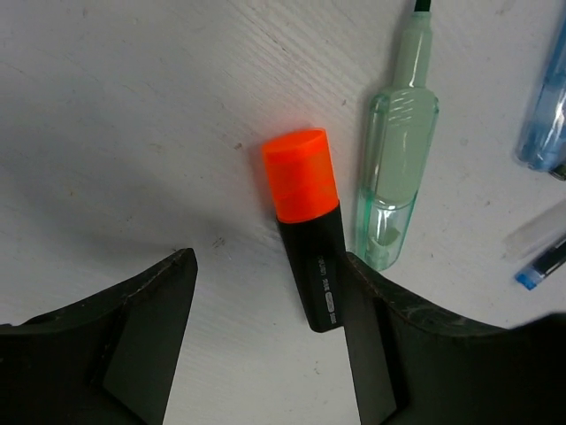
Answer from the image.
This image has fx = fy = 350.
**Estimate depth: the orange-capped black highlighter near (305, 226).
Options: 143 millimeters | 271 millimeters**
143 millimeters

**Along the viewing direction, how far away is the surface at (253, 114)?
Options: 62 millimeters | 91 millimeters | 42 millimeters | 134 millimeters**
134 millimeters

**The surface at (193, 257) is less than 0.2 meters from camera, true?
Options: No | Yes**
Yes

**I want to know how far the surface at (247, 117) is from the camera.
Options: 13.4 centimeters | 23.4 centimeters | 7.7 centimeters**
13.4 centimeters

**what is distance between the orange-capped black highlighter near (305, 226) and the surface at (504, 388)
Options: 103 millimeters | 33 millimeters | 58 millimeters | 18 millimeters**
103 millimeters

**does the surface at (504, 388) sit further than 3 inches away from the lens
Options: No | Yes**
No

